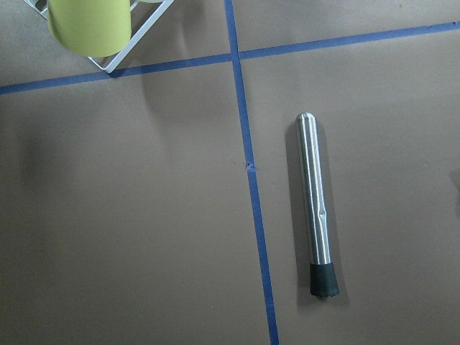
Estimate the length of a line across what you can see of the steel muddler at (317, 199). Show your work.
Real size ≈ 20.7 cm
Endpoints: (311, 113), (325, 297)
Apparent size = √((325 − 311)² + (297 − 113)²) = 185 px
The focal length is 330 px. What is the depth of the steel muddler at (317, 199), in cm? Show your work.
Depth = focal length × real size / apparent size = 330 × 20.7 / 185 = 36.9 cm
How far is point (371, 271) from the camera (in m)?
0.391
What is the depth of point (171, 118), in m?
0.401
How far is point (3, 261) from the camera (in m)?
0.399
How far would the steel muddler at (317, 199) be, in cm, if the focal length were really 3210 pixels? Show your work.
Depth = focal length × real size / apparent size = 3210 × 20.7 / 185 = 359.2 cm
